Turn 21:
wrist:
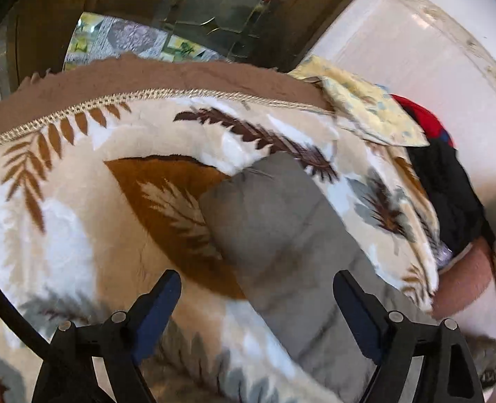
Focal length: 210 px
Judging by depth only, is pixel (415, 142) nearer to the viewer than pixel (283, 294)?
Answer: no
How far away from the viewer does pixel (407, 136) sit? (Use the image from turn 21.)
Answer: 376 mm
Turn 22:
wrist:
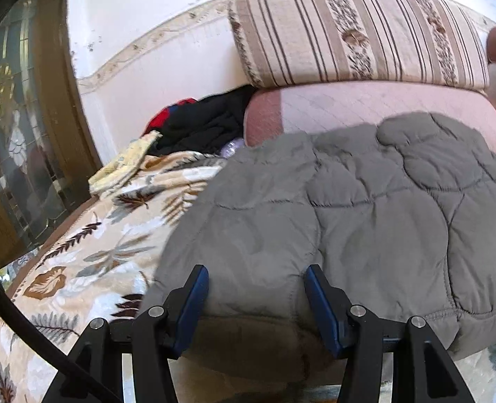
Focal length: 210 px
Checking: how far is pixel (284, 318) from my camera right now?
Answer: 99 mm
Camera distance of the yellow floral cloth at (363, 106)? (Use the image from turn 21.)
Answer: 388 mm
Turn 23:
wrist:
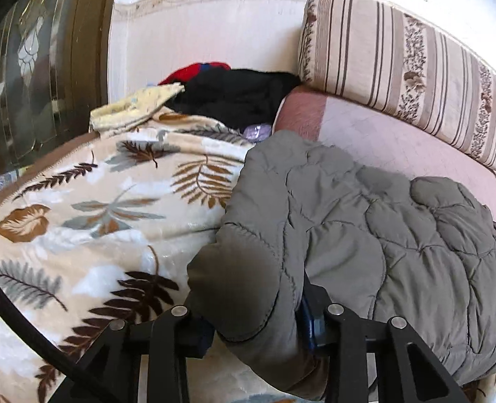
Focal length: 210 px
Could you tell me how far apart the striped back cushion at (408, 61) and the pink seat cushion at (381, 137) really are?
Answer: 219 mm
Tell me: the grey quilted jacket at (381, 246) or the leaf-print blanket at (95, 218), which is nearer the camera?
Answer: the grey quilted jacket
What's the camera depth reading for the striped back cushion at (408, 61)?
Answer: 308 mm
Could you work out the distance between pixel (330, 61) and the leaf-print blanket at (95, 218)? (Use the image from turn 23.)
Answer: 531 mm
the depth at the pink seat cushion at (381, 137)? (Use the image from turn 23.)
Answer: 380 mm
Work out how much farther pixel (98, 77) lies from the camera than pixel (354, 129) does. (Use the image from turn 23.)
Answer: 293 mm
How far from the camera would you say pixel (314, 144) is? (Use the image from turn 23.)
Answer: 259 mm
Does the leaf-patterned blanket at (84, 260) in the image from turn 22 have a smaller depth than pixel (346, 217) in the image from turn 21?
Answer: no
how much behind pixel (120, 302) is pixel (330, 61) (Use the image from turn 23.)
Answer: 205 mm
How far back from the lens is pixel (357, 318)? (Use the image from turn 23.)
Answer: 62 mm
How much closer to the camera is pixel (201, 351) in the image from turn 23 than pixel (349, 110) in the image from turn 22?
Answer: 314 mm
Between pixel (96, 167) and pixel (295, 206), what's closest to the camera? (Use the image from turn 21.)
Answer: pixel (96, 167)
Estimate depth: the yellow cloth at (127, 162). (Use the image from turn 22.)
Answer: 609 mm
